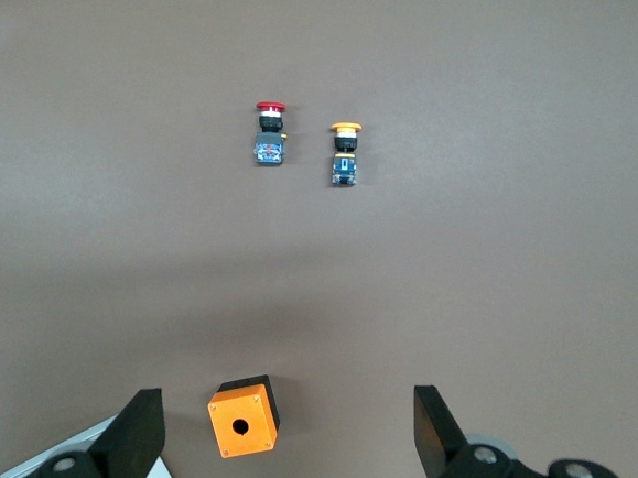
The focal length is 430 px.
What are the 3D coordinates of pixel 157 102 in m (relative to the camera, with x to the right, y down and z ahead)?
(-0.221, -0.186, 0.578)

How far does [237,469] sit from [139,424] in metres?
0.575

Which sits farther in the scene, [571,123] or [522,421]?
[522,421]

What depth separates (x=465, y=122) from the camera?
553 millimetres

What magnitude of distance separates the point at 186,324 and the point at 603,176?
23.39 inches

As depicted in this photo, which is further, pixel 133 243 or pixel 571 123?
pixel 133 243

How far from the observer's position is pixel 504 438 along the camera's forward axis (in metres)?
0.593

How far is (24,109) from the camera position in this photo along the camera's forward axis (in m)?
0.591

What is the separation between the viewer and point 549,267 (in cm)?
56.4

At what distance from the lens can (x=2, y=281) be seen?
619 millimetres

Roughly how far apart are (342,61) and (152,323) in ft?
1.470

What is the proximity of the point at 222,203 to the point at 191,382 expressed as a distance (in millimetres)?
265

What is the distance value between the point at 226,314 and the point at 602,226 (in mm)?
517

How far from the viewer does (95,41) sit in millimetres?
574

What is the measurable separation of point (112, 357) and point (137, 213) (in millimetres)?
217

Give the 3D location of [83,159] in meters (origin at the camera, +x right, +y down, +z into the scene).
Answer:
(-0.331, -0.112, 0.593)

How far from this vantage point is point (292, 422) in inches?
24.05

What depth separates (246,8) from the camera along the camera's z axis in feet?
1.823

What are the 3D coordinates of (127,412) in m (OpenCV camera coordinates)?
(-0.058, 0.053, 0.129)

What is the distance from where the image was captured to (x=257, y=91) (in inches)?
22.34

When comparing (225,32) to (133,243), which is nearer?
(225,32)
